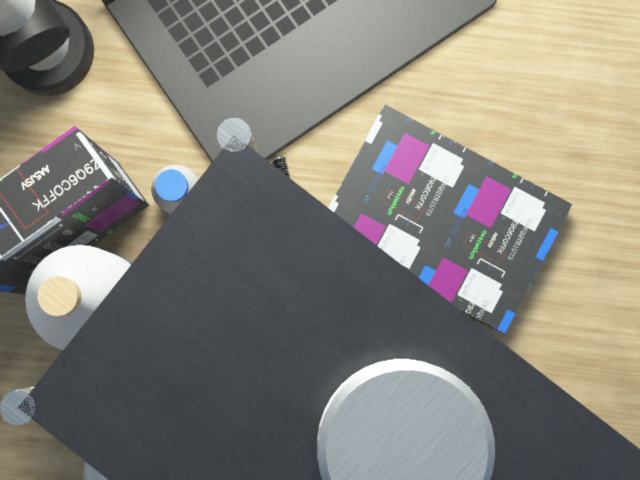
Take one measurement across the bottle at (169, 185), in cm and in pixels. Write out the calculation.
Physical size ~ 4.4 cm
Edge pixels: (156, 203), (184, 167)
Apparent size = sqrt((184 - 156)**2 + (203 - 167)**2) = 46 px
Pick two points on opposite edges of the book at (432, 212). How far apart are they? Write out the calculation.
Physical size ~ 21.3 cm
Edge pixels: (350, 169), (537, 269)
Apparent size = sqrt((537 - 350)**2 + (269 - 169)**2) = 212 px
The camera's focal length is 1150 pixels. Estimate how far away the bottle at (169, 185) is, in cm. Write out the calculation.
Depth = focal length * physical size / apparent size = 1150 * 4.4 / 46 = 110.0 cm
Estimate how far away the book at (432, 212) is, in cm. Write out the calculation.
Depth = focal length * physical size / apparent size = 1150 * 21.3 / 212 = 115.5 cm
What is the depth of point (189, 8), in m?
1.190
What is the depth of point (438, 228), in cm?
115.3
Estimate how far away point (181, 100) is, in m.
1.184
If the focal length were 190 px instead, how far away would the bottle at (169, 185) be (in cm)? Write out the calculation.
Depth = focal length * physical size / apparent size = 190 * 4.4 / 46 = 18.2 cm
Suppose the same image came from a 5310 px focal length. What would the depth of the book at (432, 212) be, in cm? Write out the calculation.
Depth = focal length * physical size / apparent size = 5310 * 21.3 / 212 = 533.5 cm
